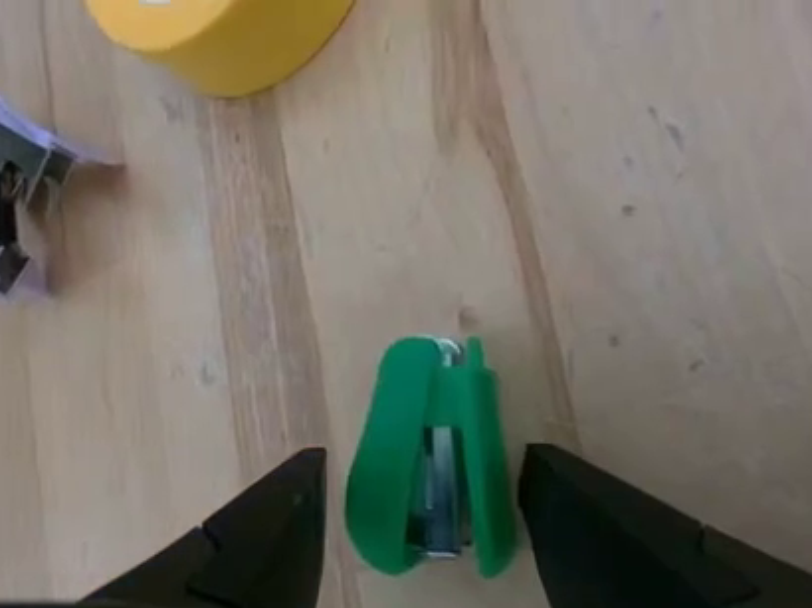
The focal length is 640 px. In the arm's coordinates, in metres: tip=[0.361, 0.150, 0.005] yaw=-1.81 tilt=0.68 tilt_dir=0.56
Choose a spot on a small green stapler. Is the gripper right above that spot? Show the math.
Small green stapler: pixel (432, 460)
Where the gripper would land: (425, 469)
Gap right in the image: about 0.006 m
Gap up in the image: about 0.002 m
Image right, in the arm's axes = (cos(yaw), sin(yaw)) = (cos(-1.81), sin(-1.81)) = (-0.237, -0.972)
Image up, in the arm's axes = (-sin(yaw), cos(yaw)) = (0.972, -0.237)
Move = gap right * image right + gap up * image up = 0.006 * (-0.237, -0.972) + 0.002 * (0.972, -0.237) = (0.001, -0.006) m
Target = tip + move = (0.361, 0.150) + (0.001, -0.006) = (0.362, 0.144) m
Distance to move = sqrt(0.001^2 + (-0.006)^2) = 0.006 m
Lined up (within 0.02 m)? 0.006 < 0.02, so yes
